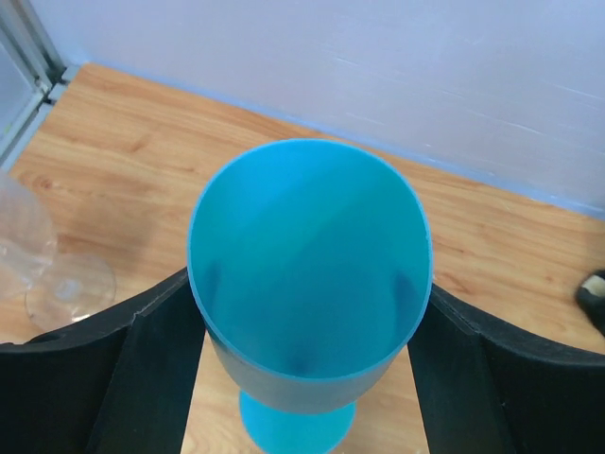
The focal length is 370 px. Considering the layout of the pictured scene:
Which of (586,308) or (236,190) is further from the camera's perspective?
(586,308)

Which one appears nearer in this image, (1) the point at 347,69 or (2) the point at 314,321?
(2) the point at 314,321

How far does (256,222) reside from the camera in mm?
151

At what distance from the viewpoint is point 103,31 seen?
36.8 centimetres

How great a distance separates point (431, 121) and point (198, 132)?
0.245m

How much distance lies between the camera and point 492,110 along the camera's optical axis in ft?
1.155

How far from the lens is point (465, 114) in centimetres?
36.3

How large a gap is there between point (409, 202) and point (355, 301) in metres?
0.059

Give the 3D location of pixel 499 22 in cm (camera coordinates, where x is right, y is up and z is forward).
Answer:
(14.6, 15.9, 27.9)

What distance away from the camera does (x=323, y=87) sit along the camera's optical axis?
1.220ft

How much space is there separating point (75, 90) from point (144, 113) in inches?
3.05

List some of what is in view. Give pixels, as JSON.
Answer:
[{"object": "held blue glass", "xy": [302, 218]}]

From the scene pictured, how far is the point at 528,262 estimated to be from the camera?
0.403 metres

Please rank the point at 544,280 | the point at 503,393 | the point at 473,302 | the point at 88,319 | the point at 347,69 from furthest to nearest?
the point at 544,280
the point at 473,302
the point at 347,69
the point at 88,319
the point at 503,393

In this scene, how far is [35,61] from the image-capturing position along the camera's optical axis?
39.3 cm

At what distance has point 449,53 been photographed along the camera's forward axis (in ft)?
1.017

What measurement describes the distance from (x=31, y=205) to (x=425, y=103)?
331 mm

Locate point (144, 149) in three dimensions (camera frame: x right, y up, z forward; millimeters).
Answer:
(-168, 82, 376)
